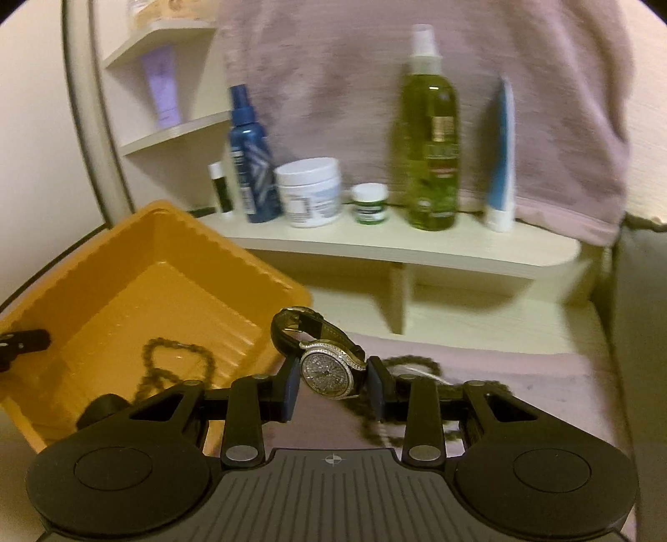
Q1. Find the distance between the spot at column 420, row 216 and the camera. Tell me briefly.
A1. 0.256 meters from the camera.

Q2. At what distance from the camera does the jewelled wristwatch appear? Answer in a sentence.
A2. It's roughly 0.117 meters from the lens.

Q3. i need the depth for the pink towel at pixel column 542, row 375
Tell me briefly.
A3. About 0.218 meters.

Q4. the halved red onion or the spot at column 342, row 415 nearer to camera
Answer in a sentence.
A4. I can't tell, because I don't see any halved red onion.

Q5. Distance from camera to the spot at column 427, row 167: does it exceed 0.4 meters?
A5. No

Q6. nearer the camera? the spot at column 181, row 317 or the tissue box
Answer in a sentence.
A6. There isn't a tissue box in this view.

